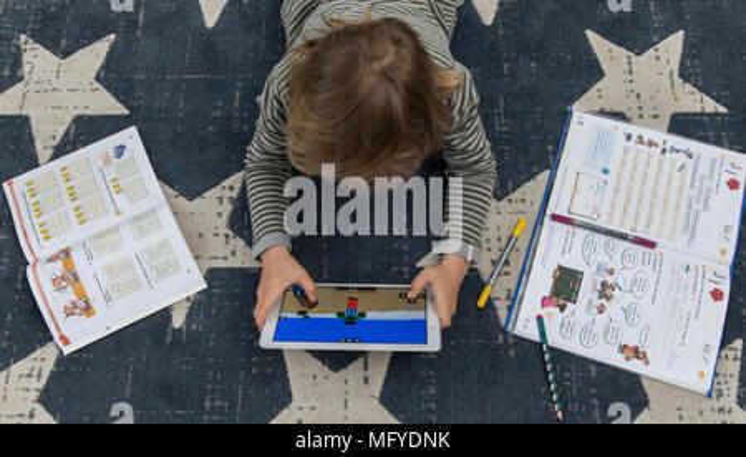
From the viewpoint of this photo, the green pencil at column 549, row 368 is 992 millimetres away.
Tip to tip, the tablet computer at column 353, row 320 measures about 236 millimetres.
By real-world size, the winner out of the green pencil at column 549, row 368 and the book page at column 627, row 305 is the book page.
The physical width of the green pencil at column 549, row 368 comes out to 7 millimetres.
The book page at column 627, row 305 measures 178 millimetres across.
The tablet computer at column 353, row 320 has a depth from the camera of 949 millimetres.
